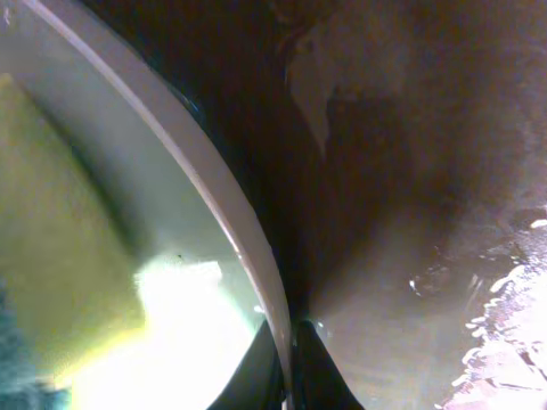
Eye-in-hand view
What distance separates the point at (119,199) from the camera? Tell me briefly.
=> It's roughly 10.4 centimeters from the lens.
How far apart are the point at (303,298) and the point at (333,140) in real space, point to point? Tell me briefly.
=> The distance is about 4.3 centimeters.
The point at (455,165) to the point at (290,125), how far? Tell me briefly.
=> It comes to 3.2 centimeters.
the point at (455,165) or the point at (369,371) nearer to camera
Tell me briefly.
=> The point at (455,165) is the nearer one.
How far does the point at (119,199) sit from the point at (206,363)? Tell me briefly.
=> Best guess: 6.1 centimeters.
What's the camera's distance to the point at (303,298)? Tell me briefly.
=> About 9.4 centimeters from the camera.
